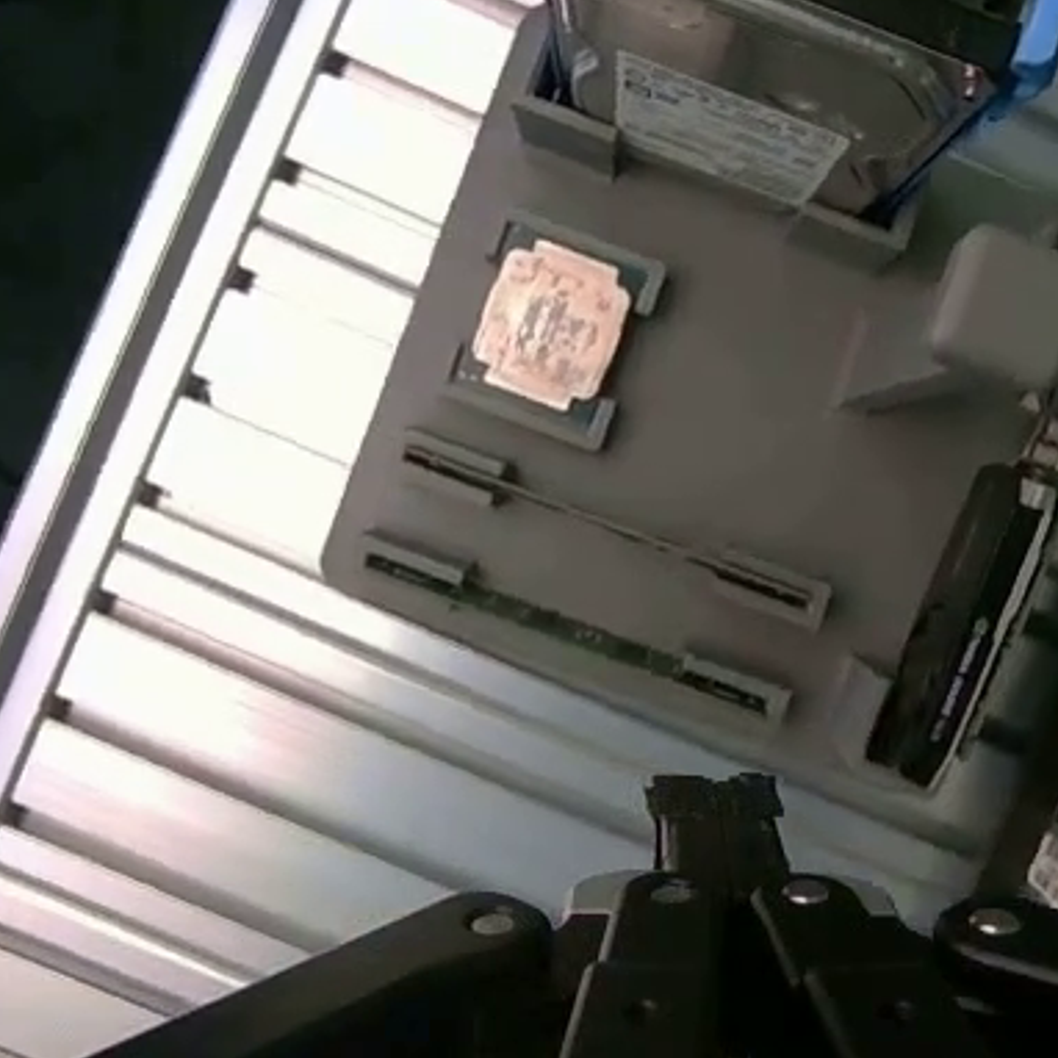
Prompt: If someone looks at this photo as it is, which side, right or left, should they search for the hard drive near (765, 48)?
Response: Right.

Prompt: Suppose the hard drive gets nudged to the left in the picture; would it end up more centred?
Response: Yes.

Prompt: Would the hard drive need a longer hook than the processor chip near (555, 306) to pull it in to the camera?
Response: No.

